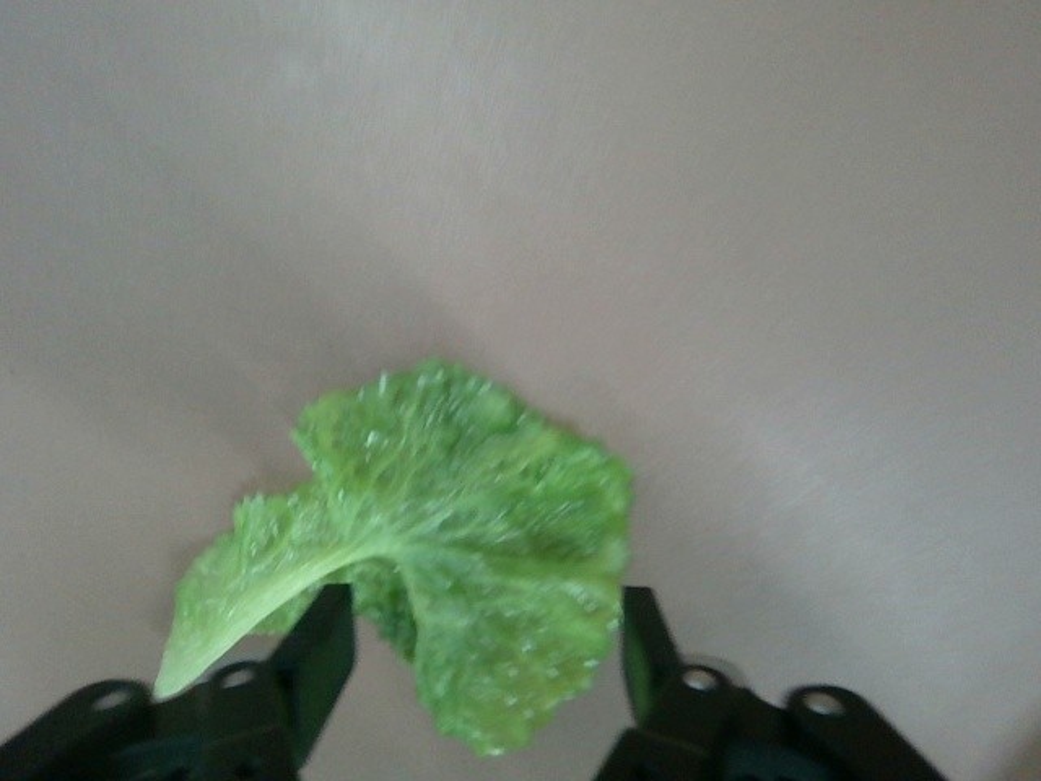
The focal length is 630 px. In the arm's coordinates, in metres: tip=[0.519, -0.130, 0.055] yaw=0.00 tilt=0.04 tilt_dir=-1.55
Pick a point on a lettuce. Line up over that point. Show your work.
Lettuce: at (467, 516)
Spot straight below the gripper: (494, 566)
Gap right in the image ≈ -0.009 m
Gap up in the image ≈ 0.016 m
Image right, in the arm's axes = (cos(yaw), sin(yaw)) = (cos(0.00), sin(0.00)) = (1.000, 0.000)
Image up, in the arm's axes = (-sin(yaw), cos(yaw)) = (0.000, 1.000)
Move = gap right × image right + gap up × image up = -0.009 × (1.000, 0.000) + 0.016 × (0.000, 1.000) = (-0.009, 0.016) m
Goal = tip + move = (0.519, -0.130) + (-0.009, 0.016) = (0.510, -0.114) m
Length of the move = √((-0.009)² + 0.016²) = 0.018 m
Lined up to begin with (within 0.02 m)? 0.018 < 0.02, so yes
